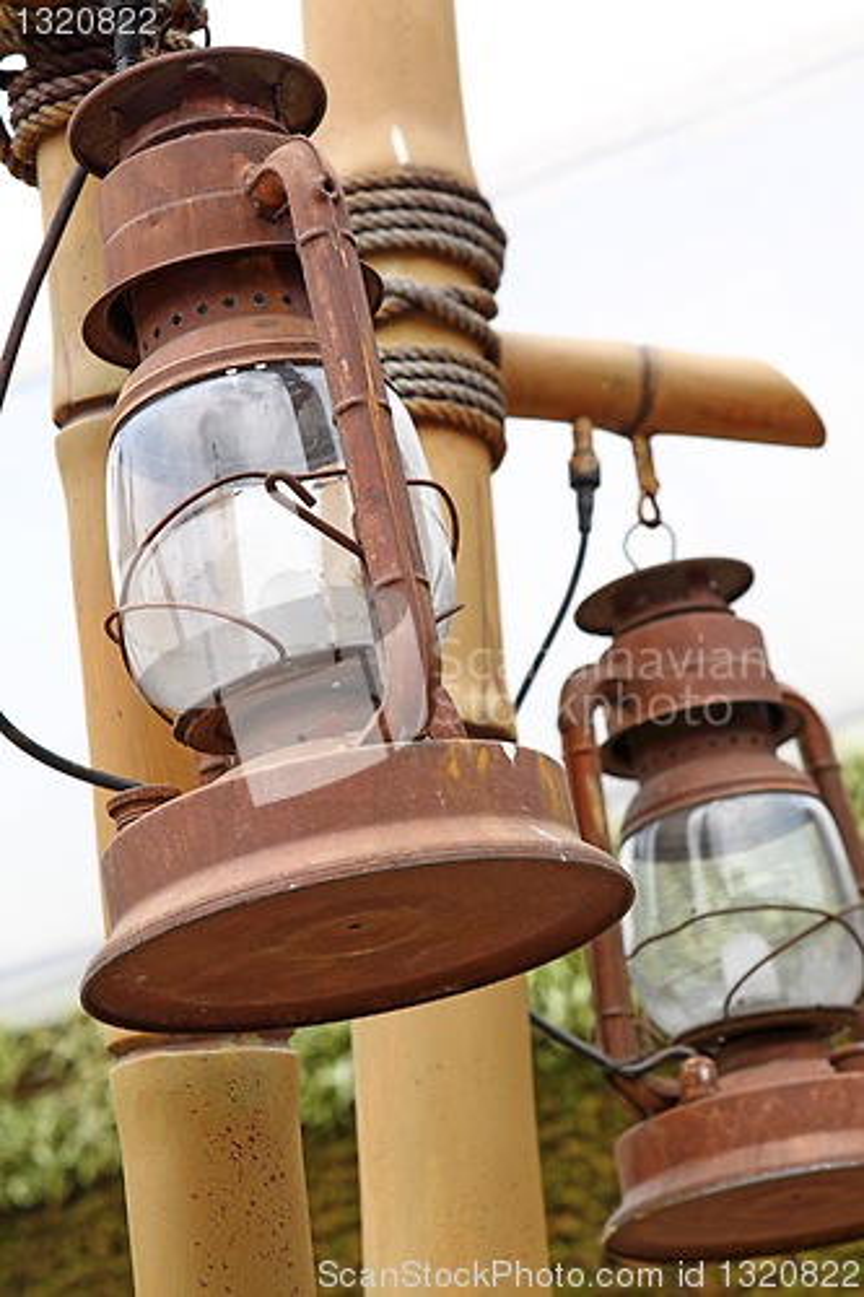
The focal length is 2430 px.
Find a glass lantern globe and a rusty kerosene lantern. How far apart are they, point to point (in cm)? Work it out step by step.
Glass lantern globe: pixel (247, 546), depth ≈ 66.3 cm
Rusty kerosene lantern: pixel (289, 603), depth ≈ 66.1 cm
Gap across the image ≈ 1.9 cm
Depth gap = 66.3 − 66.1 = 0.2 cm
Total distance = √(gap across the image² + depth gap²) = √(1.9² + 0.2²) = 1.9 cm
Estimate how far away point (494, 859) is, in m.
0.598
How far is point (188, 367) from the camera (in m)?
0.677
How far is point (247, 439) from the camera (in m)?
0.674
